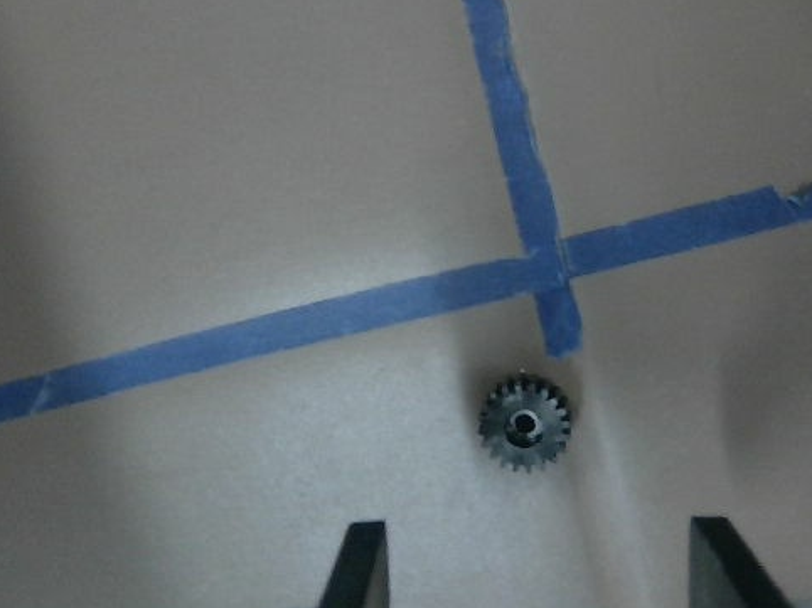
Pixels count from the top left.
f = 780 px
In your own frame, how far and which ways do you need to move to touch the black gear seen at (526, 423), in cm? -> 0.0 cm to the left, 1.8 cm up, 3.3 cm forward
